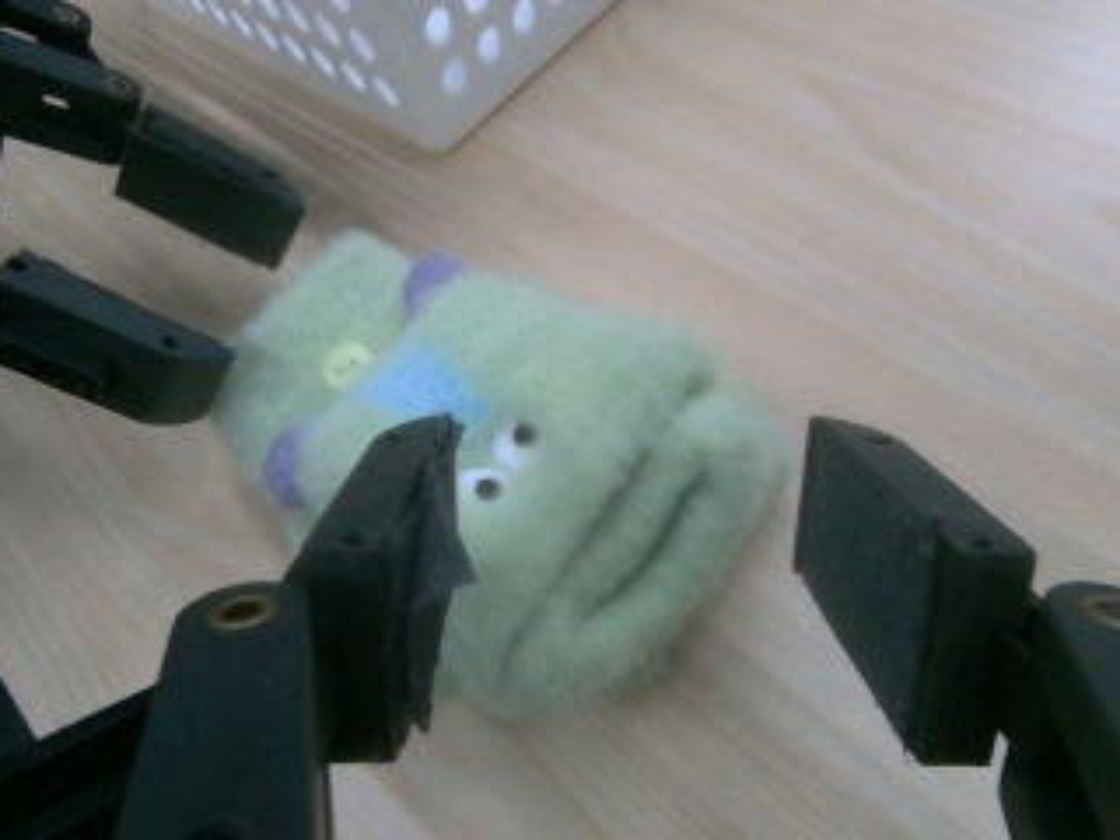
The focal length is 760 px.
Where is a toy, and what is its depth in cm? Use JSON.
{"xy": [589, 421], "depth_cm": 13.0}
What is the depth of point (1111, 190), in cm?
18.3
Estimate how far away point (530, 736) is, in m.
0.150
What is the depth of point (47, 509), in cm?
20.0
